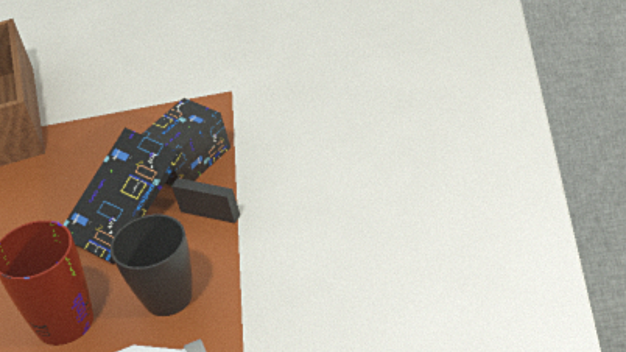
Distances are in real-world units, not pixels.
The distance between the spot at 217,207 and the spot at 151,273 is 12 centimeters.
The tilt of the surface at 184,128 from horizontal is 0°.
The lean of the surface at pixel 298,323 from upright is 90°.
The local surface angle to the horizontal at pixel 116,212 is 24°.
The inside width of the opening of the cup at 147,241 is 5 centimeters.
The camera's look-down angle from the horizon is 41°.
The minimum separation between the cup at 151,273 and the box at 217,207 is 6 centimeters.
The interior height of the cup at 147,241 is 6 centimeters.
